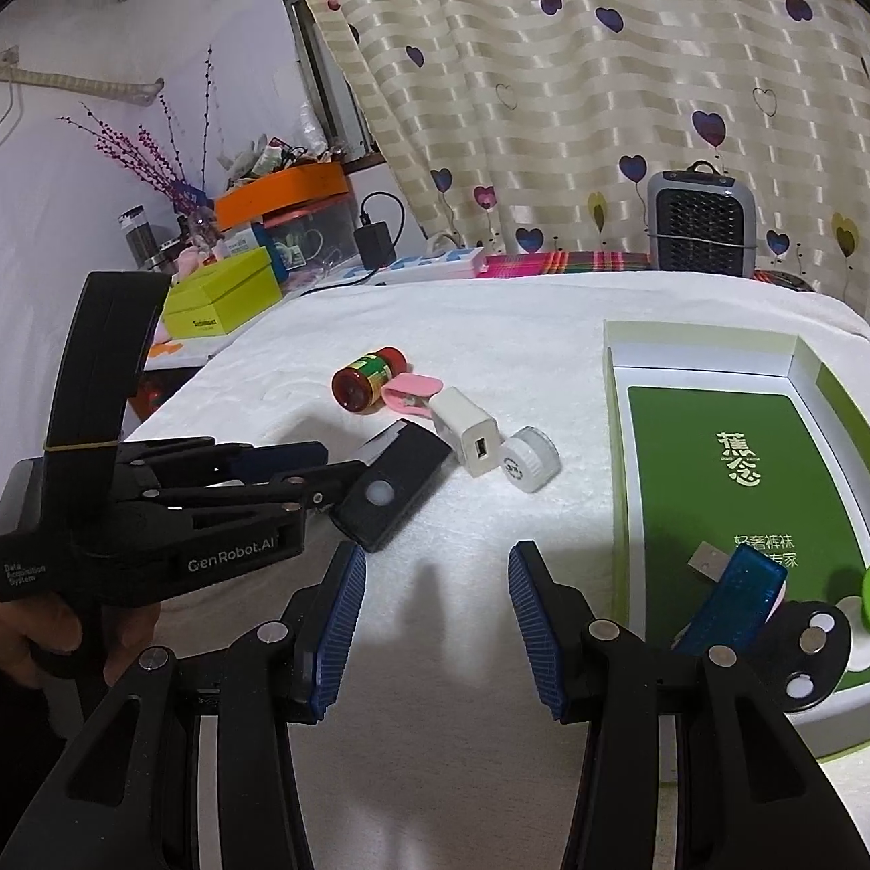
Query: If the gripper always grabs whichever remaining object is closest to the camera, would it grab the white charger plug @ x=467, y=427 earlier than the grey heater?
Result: Yes.
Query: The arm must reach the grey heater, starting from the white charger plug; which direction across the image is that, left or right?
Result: Right.
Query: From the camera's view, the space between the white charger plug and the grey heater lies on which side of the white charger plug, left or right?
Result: Right.
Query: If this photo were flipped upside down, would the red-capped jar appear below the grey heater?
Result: No.
